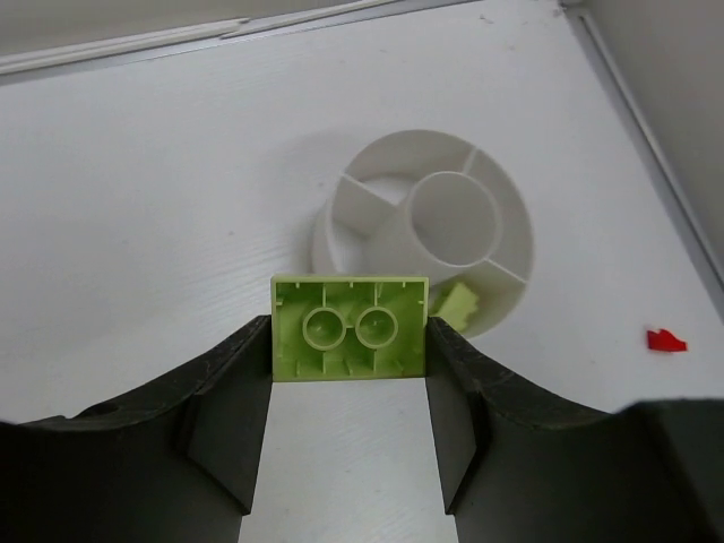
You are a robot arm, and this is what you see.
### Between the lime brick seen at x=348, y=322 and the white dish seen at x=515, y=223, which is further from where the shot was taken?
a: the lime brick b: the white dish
b

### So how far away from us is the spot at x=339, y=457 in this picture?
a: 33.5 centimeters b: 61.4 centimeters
a

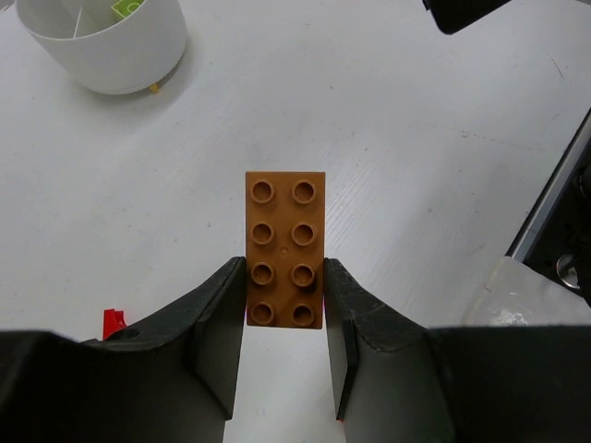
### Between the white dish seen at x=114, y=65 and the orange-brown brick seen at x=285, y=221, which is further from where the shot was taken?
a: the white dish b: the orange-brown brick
a

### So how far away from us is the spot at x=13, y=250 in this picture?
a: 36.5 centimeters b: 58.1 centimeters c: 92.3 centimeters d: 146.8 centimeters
a

